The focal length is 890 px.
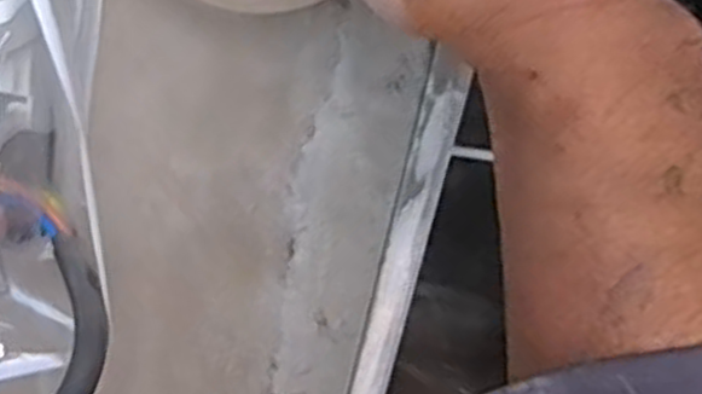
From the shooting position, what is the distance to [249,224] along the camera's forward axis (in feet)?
1.31

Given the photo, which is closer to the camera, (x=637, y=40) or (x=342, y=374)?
(x=637, y=40)

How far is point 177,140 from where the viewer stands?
38.3 cm

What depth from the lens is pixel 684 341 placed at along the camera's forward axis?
0.21 m

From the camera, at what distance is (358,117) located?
0.38 metres

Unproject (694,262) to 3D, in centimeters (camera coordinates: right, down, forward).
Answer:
(7.4, 1.5, 21.8)

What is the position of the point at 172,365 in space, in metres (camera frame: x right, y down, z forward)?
(-0.089, 0.084, 0.431)

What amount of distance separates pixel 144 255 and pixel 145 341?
0.05 m

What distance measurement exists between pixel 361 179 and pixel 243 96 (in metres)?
0.06

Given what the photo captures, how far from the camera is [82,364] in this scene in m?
0.35

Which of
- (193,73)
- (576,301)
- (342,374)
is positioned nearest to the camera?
(576,301)

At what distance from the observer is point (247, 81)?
0.37m

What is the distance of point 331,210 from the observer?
1.292ft

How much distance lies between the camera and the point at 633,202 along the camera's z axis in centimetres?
22.0

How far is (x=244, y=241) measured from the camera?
403mm

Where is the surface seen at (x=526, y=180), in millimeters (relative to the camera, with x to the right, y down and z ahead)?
(42, -4, 238)

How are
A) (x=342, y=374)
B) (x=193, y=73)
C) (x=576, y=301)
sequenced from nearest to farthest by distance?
(x=576, y=301) < (x=193, y=73) < (x=342, y=374)

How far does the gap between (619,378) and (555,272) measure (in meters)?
0.03

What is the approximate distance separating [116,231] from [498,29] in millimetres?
222

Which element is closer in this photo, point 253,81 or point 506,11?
point 506,11

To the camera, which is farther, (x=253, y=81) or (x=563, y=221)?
(x=253, y=81)

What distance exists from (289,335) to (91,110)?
0.14m

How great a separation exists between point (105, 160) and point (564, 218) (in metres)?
0.22
